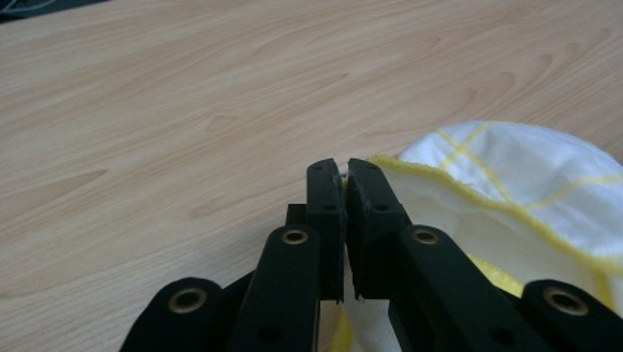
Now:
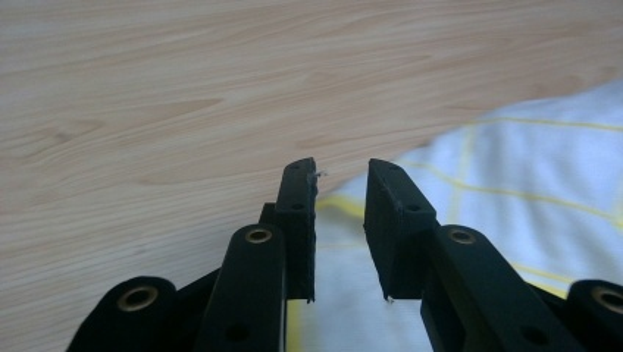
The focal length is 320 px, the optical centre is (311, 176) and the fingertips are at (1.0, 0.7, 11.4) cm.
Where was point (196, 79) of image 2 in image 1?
[78, 149]
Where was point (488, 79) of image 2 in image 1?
[413, 92]
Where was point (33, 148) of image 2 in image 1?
out of view
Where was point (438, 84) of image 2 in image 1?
[356, 108]
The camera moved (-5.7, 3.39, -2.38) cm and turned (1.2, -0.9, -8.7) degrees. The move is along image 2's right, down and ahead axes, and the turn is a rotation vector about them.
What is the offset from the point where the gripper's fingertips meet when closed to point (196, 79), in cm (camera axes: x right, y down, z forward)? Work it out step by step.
Same point in image 1: (78, 149)
Lens distortion: small
With the camera's turn undone = (78, 149) rotated by (-1.2, 0.9, 8.7) degrees = (92, 122)
Parallax in x = 92 - 196 = -104 px
Pixels from centre = 92 - 311 = -219 px
Depth = (focal length * move right - pixels from centre * move ahead) / parallax = (320 * (-5.7) - (-219) * (-2.38)) / (-104) = (-1824 - 521.22) / (-104) = -2345.22 / (-104) = 22.6 cm
Right of the camera = (x - centre x) * depth / focal length = (196 - 311) * 22.6 / 320 = -8.1 cm
Down from the camera = (y - centre y) * depth / focal length = (79 - 176) * 22.6 / 320 = -6.9 cm
Offset = (right, down, depth) - fingertips = (-8.1, -6.9, 22.6) - (1.0, 0.7, 11.4) = (-9.1, -7.6, 11.2) cm
Would the fingertips close on that exact spot? no
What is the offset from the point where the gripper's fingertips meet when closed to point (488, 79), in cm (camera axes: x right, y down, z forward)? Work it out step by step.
Same point in image 1: (413, 92)
Lens distortion: small
With the camera's turn undone = (413, 92) rotated by (-1.2, 0.9, 8.7) degrees = (429, 115)
Parallax in x = 429 - 488 = -59 px
Pixels from centre = 429 - 311 = 118 px
Depth = (focal length * move right - pixels from centre * move ahead) / parallax = (320 * (-5.7) - 118 * (-2.38)) / (-59) = (-1824 - (-280.84)) / (-59) = -1543.16 / (-59) = 26.2 cm
Right of the camera ≈ 14.7 cm
Down from the camera ≈ -8.0 cm
Offset = (right, down, depth) - fingertips = (14.7, -8.0, 26.2) - (1.0, 0.7, 11.4) = (13.7, -8.7, 14.8) cm
Would the fingertips close on that exact spot? no
